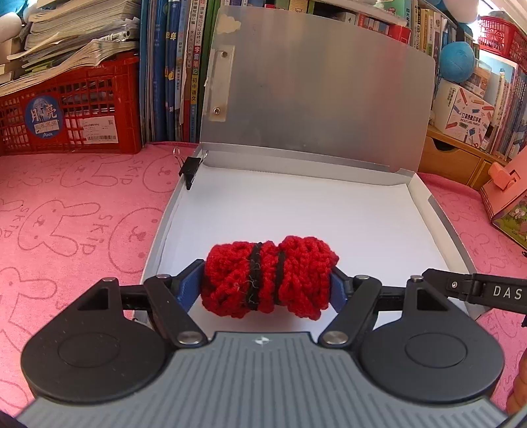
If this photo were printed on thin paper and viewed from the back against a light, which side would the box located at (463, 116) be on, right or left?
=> Left
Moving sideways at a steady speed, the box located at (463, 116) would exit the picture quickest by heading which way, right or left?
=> Right
